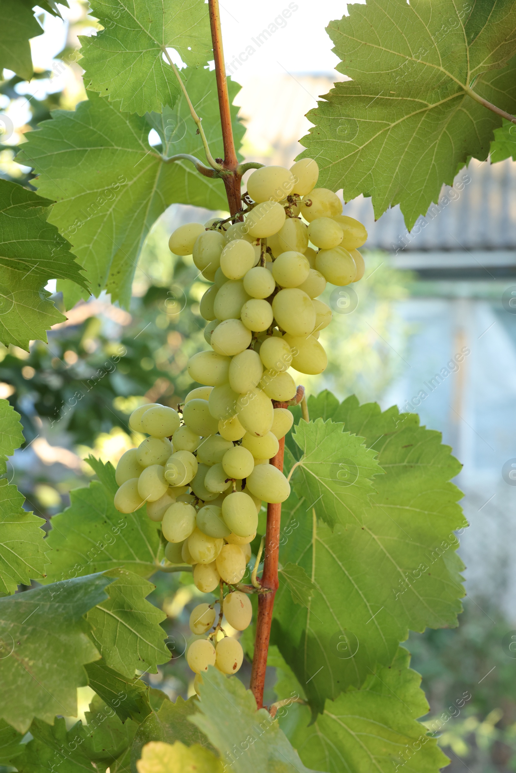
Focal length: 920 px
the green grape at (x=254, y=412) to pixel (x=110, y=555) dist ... 0.155 m
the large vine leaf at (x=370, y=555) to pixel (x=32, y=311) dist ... 0.215 m
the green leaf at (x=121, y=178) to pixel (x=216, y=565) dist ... 0.235 m
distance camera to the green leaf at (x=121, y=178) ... 0.519 m
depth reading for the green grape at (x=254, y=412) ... 0.377 m
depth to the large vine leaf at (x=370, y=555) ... 0.487 m
